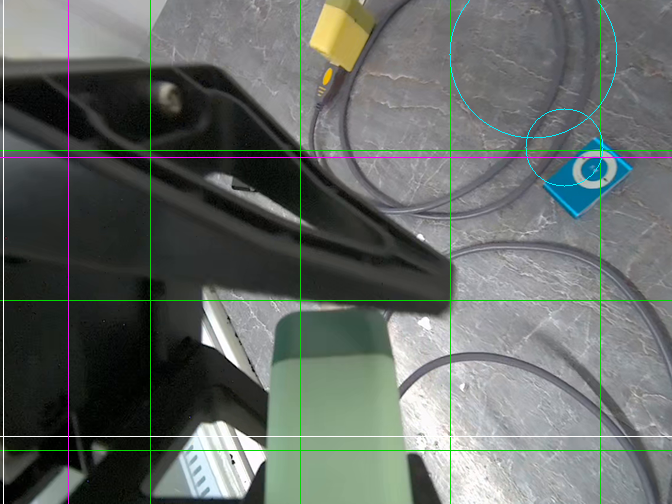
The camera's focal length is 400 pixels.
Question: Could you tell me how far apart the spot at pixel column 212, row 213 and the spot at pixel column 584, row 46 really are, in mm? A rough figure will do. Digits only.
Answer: 293

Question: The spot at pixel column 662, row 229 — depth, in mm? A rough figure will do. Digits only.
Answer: 232

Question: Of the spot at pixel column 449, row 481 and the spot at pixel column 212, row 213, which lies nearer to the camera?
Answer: spot at pixel column 212, row 213

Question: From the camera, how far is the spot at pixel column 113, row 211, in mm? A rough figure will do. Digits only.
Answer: 58

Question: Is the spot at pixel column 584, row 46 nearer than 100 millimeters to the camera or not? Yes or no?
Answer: No.

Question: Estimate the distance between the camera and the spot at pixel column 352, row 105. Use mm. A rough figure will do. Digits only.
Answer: 355

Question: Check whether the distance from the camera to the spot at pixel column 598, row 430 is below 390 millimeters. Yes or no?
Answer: Yes.

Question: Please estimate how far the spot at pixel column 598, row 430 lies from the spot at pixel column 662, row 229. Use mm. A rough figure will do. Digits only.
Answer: 117

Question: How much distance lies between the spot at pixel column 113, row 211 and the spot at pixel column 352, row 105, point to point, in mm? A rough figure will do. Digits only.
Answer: 322

